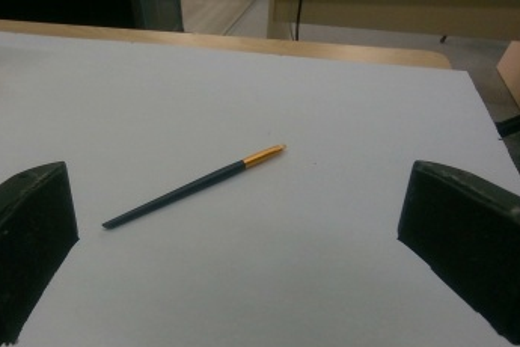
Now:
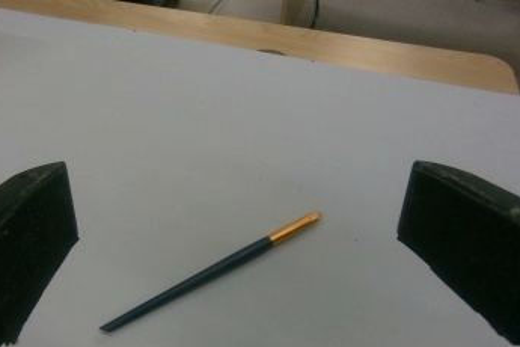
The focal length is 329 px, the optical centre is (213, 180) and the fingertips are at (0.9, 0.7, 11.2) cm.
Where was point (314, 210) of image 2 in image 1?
[280, 143]
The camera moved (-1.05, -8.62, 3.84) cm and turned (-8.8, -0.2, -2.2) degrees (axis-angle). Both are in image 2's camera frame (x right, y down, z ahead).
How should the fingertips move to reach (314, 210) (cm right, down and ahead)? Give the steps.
Match in image 1: (280, 143)
Lens distortion: small
Corrected for the turn = (280, 143) rotated by (8.8, 0.2, 2.2) degrees = (286, 93)
Shift in y = 93 - 210 = -117 px
Pixels from centre = 93 - 180 = -87 px
Depth = (focal length * move down - pixels from centre * move ahead) / shift = (329 * (-8.62) - (-87) * 3.84) / (-117) = (-2835.98 - (-334.08)) / (-117) = -2501.9 / (-117) = 21.4 cm
Right of the camera = (x - centre x) * depth / focal length = (314 - 213) * 21.4 / 329 = 6.6 cm
Down from the camera = (y - centre y) * depth / focal length = (210 - 180) * 21.4 / 329 = 2.0 cm
From the fingertips = (right, down, depth) - fingertips = (6.6, 2.0, 21.4) - (0.9, 0.7, 11.2) = (5.7, 1.3, 10.2) cm
Between the fingers? no
